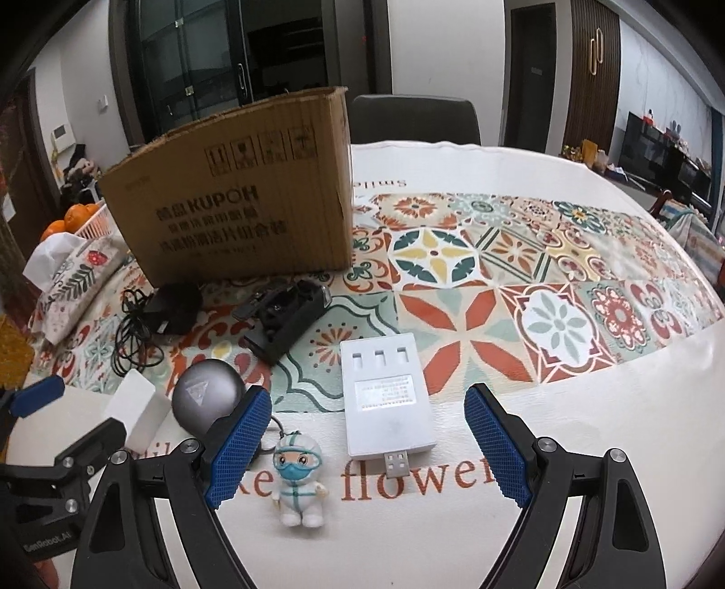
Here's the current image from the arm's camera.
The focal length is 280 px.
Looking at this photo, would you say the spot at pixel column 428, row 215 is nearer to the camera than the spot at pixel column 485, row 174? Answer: yes
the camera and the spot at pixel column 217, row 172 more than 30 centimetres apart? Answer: no
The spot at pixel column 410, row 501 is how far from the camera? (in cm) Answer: 12.4 centimetres, roughly.
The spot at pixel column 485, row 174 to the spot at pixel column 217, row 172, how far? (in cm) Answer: My estimate is 42.1 centimetres.
